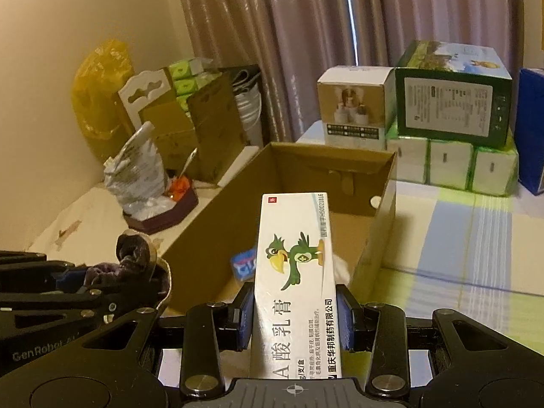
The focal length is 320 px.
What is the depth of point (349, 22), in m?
1.308
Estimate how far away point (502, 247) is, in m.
0.422
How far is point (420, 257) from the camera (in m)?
0.447
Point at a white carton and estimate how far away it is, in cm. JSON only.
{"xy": [296, 340], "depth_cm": 11.9}
